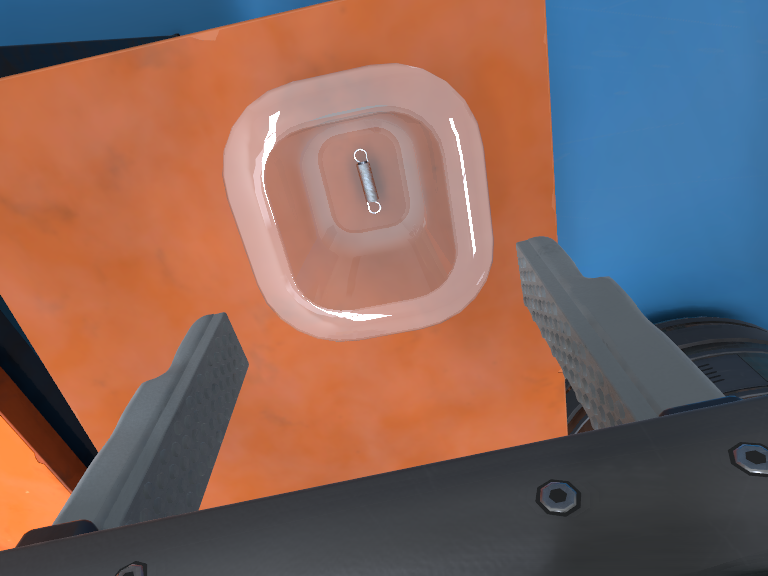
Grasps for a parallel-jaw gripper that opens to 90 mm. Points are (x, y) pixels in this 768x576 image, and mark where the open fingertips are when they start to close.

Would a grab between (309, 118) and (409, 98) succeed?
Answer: No

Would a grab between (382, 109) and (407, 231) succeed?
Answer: No

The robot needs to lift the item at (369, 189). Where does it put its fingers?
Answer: [[338, 186], [397, 171]]

